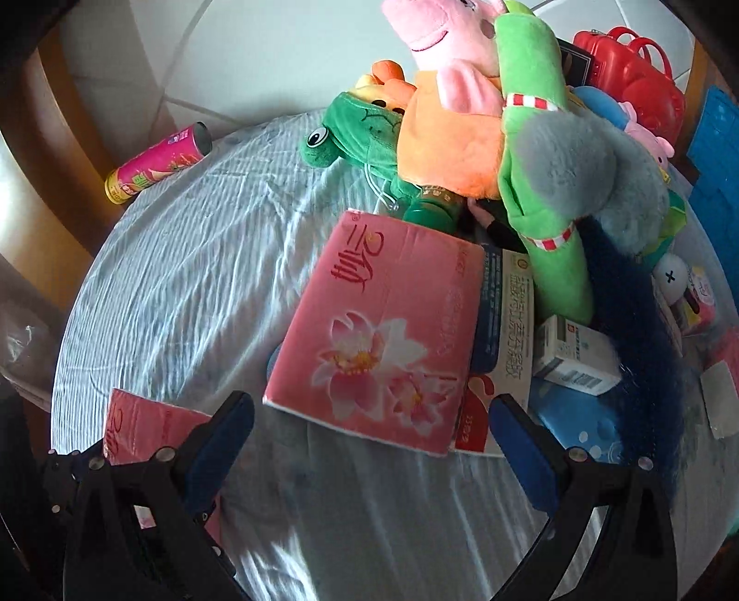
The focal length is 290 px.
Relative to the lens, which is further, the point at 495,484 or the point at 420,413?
the point at 495,484

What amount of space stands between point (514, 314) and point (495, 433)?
8.1 centimetres

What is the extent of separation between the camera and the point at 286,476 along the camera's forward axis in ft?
0.480

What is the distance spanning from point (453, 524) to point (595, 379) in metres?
0.121

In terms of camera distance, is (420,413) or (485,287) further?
(485,287)

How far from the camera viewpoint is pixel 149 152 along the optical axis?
0.286 metres

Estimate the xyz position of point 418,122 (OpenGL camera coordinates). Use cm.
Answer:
(3.6, 14.1, -17.4)

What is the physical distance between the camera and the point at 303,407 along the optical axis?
0.372ft

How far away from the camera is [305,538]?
127mm

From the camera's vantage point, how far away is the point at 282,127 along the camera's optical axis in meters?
0.357

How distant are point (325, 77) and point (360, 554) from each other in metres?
0.584

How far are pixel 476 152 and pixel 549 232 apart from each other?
0.257 ft

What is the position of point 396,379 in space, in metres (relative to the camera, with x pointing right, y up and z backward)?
(0.011, -0.028, -0.118)

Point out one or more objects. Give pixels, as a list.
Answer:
- red toy case (633,69)

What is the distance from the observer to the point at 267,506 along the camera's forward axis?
5.40 inches

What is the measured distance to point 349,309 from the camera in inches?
5.12

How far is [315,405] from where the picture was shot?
114 mm

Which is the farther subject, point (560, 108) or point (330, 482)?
point (330, 482)
